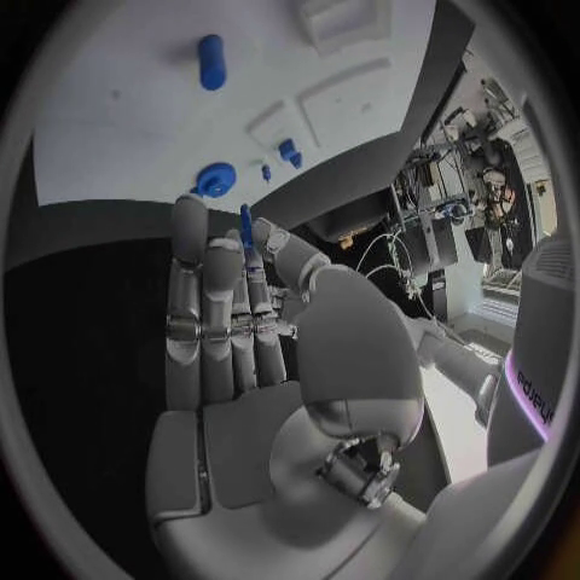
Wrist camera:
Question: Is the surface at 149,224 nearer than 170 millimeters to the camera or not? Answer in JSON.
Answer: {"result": false}

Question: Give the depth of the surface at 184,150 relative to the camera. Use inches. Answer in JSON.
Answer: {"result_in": 5.6}

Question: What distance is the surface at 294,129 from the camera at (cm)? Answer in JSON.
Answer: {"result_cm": 18.2}

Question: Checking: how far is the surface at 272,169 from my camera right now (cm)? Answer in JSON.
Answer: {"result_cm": 26.5}

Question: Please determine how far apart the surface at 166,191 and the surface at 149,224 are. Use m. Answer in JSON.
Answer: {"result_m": 0.117}

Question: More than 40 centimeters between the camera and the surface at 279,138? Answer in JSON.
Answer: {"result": false}

